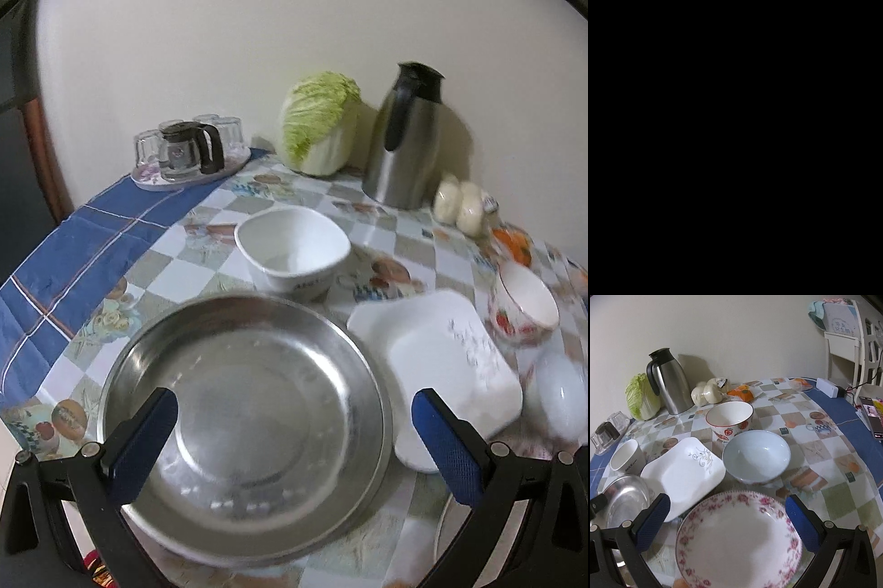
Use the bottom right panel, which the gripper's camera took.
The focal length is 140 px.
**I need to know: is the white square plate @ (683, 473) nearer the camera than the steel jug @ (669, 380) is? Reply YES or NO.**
YES

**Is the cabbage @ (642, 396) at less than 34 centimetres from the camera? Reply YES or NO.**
NO

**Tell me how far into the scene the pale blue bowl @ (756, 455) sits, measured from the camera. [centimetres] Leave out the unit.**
26.3

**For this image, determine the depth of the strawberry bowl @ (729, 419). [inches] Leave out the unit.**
14.7

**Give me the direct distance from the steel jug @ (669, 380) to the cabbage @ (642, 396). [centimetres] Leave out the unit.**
13.8

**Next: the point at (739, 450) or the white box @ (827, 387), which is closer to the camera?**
point at (739, 450)

